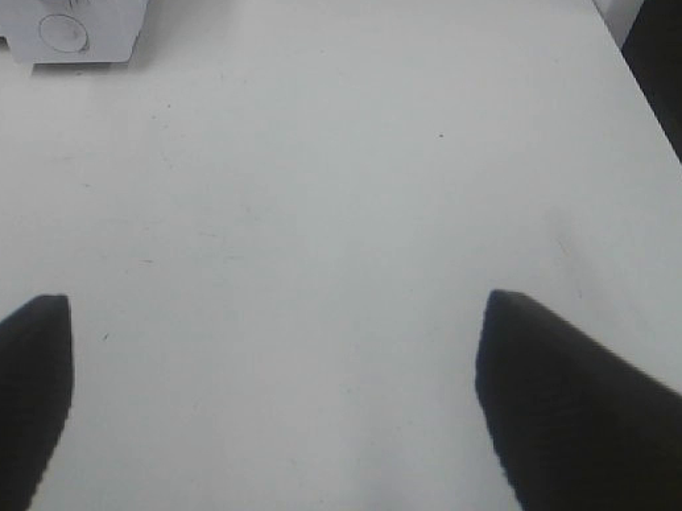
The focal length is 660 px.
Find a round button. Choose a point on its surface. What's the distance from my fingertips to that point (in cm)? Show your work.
Where the fingertips would meet: at (277, 339), depth: about 12.0 cm
Round button: at (62, 32), depth: about 50.2 cm
Forward = object depth - fingertip depth = 50.2 - 12.0 = 38.2 cm
Right of the fingertips: about -16.2 cm
Down from the fingertips: about -13.4 cm
Total distance = sqrt(forward^2 + right^2 + down^2) = sqrt(38.2^2 + (-16.2)^2 + (-13.4)^2) = 43.6 cm
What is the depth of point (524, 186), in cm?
45.3
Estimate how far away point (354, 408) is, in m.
0.36
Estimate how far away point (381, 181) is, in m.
0.46
